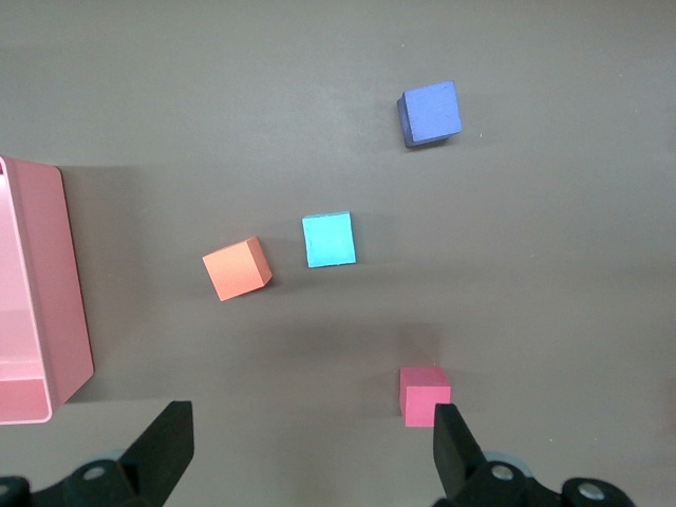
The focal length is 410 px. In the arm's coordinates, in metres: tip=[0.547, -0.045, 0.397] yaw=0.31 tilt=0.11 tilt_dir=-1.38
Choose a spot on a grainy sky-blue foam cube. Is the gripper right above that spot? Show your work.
Grainy sky-blue foam cube: pixel (330, 242)
Spot straight below the gripper: (336, 253)
Gap right in the image ≈ -0.007 m
Gap up in the image ≈ 0.014 m
Image right, in the arm's axes = (cos(yaw), sin(yaw)) = (cos(0.31), sin(0.31)) = (0.952, 0.305)
Image up, in the arm's axes = (-sin(yaw), cos(yaw)) = (-0.305, 0.952)
Move = gap right · image right + gap up · image up = -0.007 · (0.952, 0.305) + 0.014 · (-0.305, 0.952) = (-0.011, 0.011) m
New position = tip + move = (0.547, -0.045) + (-0.011, 0.011) = (0.536, -0.034) m
Distance to move = √((-0.011)² + 0.011²) = 0.016 m
Lined up (within 0.02 m)? 0.016 < 0.02, so yes
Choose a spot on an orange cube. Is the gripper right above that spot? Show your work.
Orange cube: pixel (238, 268)
Spot straight below the gripper: (336, 253)
Gap right in the image ≈ -0.121 m
Gap up in the image ≈ -0.016 m
Image right, in the arm's axes = (cos(yaw), sin(yaw)) = (cos(0.31), sin(0.31)) = (0.952, 0.305)
Image up, in the arm's axes = (-sin(yaw), cos(yaw)) = (-0.305, 0.952)
Move = gap right · image right + gap up · image up = -0.121 · (0.952, 0.305) + (-0.016) · (-0.305, 0.952) = (-0.110, -0.052) m
New position = tip + move = (0.547, -0.045) + (-0.110, -0.052) = (0.437, -0.097) m
Distance to move = √((-0.110)² + (-0.052)²) = 0.122 m
Lined up (within 0.02 m)? 0.122 ≥ 0.02, so no
